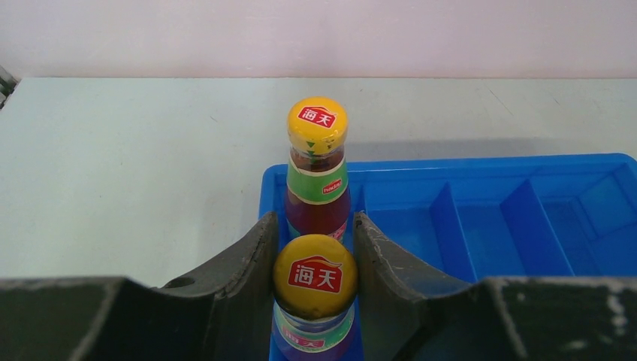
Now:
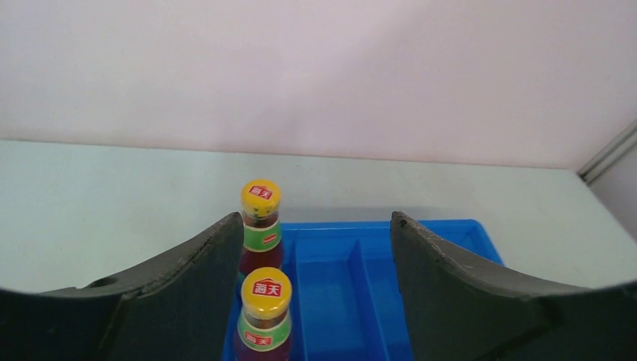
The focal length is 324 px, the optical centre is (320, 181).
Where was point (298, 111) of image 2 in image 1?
[361, 15]
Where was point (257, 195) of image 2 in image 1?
[311, 122]
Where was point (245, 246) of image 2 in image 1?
[298, 198]
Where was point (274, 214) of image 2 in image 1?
[338, 151]
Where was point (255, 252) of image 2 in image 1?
[312, 204]
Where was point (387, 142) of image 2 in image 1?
[479, 53]
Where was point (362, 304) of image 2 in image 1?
[452, 266]
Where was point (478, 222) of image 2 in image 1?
[630, 158]
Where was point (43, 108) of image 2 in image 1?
[66, 37]
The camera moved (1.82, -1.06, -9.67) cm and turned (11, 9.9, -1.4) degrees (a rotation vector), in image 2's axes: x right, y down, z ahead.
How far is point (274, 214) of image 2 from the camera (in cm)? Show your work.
Same point in image 1: (338, 151)
Lens distortion: small
Without the rotation = (338, 151) rotated by (-11, -9.9, 1.4) degrees = (282, 213)
Parallax in x = 282 - 274 = 8 px, too small to triangulate
Estimated depth ≈ 28.0 cm
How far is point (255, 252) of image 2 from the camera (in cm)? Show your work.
Same point in image 1: (312, 204)
Lens distortion: small
Without the rotation = (312, 204) rotated by (-11, -9.9, 1.4) degrees = (252, 269)
Parallax in y = 269 - 252 = 17 px
Pixels from centre = 269 - 181 = 88 px
Depth = (focal length · move down - pixels from centre · move ahead) / parallax = (324 · (-1.06) - 88 · (-9.67)) / 17 = (-343.44 - (-850.96)) / 17 = 507.52 / 17 = 29.9 cm
